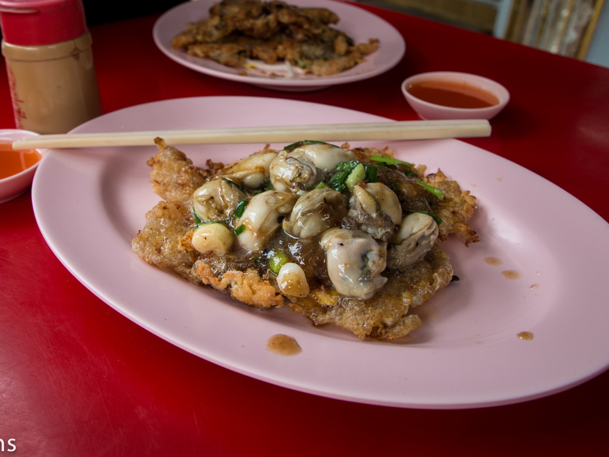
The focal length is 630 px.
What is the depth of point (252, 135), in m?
0.348
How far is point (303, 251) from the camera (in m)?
0.271
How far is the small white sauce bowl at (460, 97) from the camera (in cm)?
42.2
